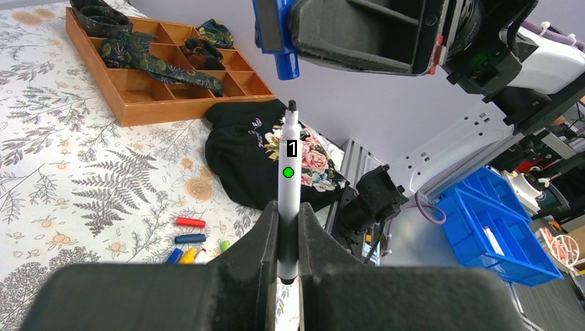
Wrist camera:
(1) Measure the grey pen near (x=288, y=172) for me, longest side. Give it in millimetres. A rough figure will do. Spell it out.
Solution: seventy-seven millimetres
